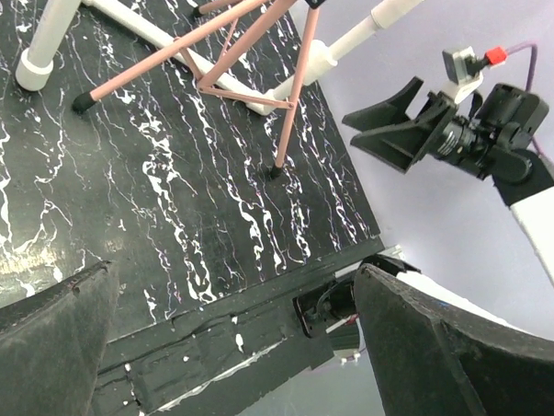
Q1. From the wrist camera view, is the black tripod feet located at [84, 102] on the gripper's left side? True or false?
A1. true

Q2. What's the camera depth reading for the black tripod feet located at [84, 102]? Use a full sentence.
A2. The black tripod feet located at [84, 102] has a depth from the camera of 511 mm.

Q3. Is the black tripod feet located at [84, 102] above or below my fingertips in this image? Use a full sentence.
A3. In the image, the black tripod feet located at [84, 102] is above the fingertips.

